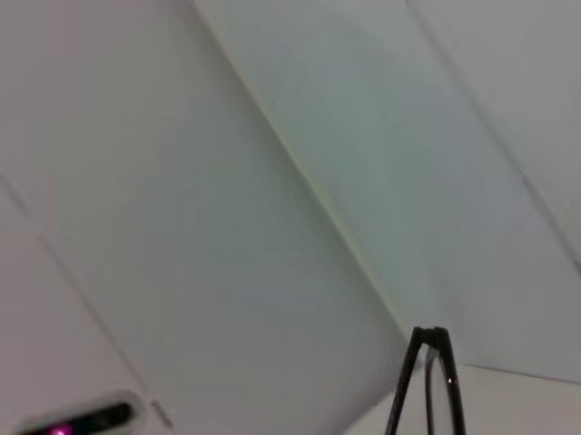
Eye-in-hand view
Query: From where this photo was taken, how far away is the spot at [418, 242], in centimetres? No need to be exact. Digits only.
Result: 71
Query: If I'm looking through this camera, how far away is the spot at [133, 55], in centimetres? No need to be exact. Digits only.
Result: 76
Query: Is the spot at [547, 346] nearer the camera than the spot at [368, 188] is?
Result: Yes
Query: From this vantage point, how far off is the spot at [369, 111], in centimetres? No need to be exact. Digits only.
Result: 63
Query: How much distance separates the camera from the spot at [271, 365], in centimetres? No need to be exact. Digits only.
Result: 80
